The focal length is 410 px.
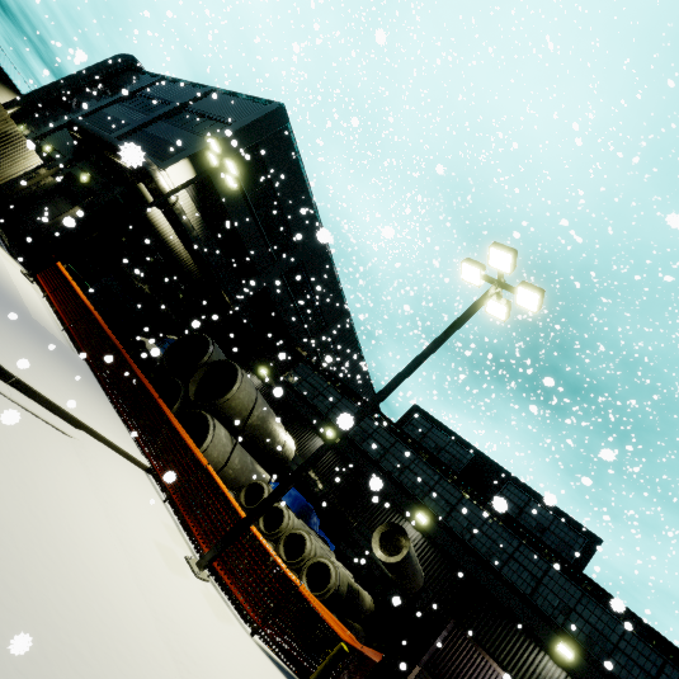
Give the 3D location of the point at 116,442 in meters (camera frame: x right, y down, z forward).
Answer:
(-5.00, 2.34, 9.37)

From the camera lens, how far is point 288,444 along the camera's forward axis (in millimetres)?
17266

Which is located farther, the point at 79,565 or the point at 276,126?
the point at 276,126

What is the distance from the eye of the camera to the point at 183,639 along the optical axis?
5.56m

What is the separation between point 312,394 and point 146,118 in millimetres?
20380

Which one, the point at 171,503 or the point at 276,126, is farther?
the point at 276,126

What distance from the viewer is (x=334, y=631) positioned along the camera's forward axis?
827cm

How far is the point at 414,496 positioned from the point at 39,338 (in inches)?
555

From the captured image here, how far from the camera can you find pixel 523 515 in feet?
59.3

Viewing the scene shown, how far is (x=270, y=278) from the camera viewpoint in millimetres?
27846

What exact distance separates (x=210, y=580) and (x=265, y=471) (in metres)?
9.26

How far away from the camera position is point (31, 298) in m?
14.9

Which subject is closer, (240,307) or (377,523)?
(377,523)

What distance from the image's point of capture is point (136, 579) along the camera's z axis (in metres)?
5.95

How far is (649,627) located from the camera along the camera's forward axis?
12082mm

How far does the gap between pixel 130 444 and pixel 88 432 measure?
1689 millimetres

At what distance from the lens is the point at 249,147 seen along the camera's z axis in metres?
23.3

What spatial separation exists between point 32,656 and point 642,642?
1670cm

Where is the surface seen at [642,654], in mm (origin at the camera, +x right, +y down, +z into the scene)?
(9701, 10058, 11915)

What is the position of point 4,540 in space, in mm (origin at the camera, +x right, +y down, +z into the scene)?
(-3467, 2097, 4341)

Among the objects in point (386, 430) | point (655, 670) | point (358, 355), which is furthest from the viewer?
point (358, 355)

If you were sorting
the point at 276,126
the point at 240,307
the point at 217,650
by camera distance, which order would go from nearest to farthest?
the point at 217,650, the point at 276,126, the point at 240,307

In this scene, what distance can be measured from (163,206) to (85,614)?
1928 cm
